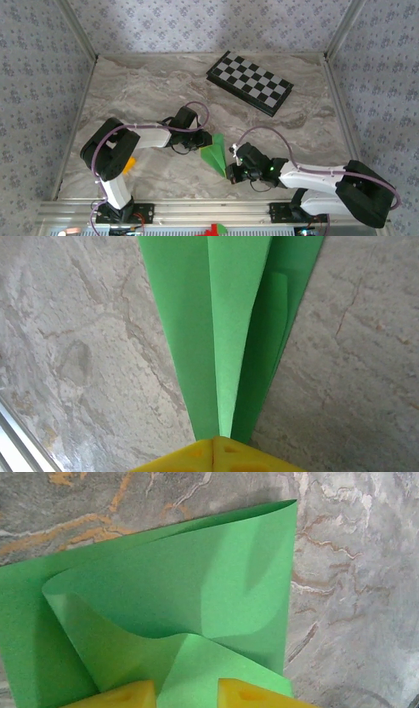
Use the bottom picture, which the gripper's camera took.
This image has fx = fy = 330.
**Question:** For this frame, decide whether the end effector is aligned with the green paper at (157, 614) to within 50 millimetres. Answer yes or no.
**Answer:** Yes.

